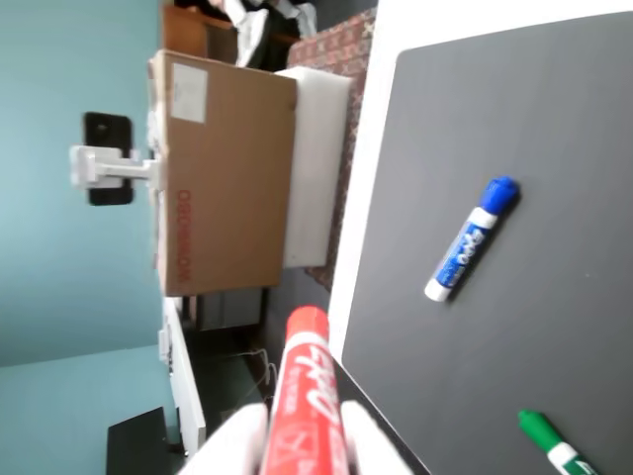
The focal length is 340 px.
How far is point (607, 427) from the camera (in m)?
0.213
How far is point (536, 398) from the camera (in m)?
0.256
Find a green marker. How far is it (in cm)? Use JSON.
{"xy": [549, 442], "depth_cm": 23.2}
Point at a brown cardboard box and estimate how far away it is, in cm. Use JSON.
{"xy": [221, 173], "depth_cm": 63.8}
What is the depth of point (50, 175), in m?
2.378
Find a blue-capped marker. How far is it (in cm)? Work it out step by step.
Position in the image: (471, 239)
Endpoints: (429, 298), (511, 178)
Span in the image = √((511 − 429)² + (298 − 178)²) = 145 px
Actual span ≈ 12.5 cm
Distance = focal length × actual span / span in the image = 340 × 12.5 / 145 = 29.3 cm
